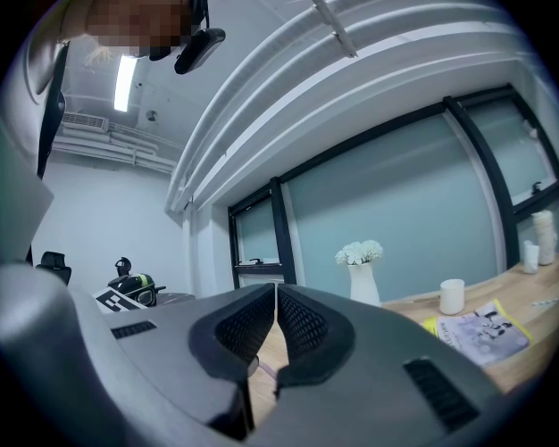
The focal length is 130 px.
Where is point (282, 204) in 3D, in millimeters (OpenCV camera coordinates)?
(30, -178, 1266)

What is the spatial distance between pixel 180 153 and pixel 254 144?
216.4cm

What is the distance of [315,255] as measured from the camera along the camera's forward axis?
3.485ft

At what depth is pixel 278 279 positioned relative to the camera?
1239mm

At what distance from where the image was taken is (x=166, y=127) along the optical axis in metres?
1.629

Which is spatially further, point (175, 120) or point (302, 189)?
point (175, 120)

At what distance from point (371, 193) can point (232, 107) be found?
2.024 m

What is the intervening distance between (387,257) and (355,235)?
261mm

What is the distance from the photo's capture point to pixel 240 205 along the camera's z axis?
169.7 centimetres

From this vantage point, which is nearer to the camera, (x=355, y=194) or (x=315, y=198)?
(x=355, y=194)

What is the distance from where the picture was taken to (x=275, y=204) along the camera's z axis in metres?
1.272

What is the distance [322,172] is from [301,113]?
1.636ft

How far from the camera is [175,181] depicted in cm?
131.1

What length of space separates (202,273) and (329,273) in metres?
1.741

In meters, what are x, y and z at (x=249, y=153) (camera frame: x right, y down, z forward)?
(-0.287, -0.669, 1.186)

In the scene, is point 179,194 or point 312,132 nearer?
point 312,132

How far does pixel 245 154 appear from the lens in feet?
3.923

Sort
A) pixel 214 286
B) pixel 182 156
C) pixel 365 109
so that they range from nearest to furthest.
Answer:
pixel 365 109 → pixel 182 156 → pixel 214 286

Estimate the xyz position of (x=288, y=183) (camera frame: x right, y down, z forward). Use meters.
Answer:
(0.094, -0.400, 1.303)

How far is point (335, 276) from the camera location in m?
0.940

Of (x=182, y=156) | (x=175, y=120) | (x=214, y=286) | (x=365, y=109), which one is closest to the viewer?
(x=365, y=109)

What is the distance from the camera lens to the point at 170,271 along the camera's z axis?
177.0cm

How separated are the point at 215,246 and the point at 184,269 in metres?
1.022
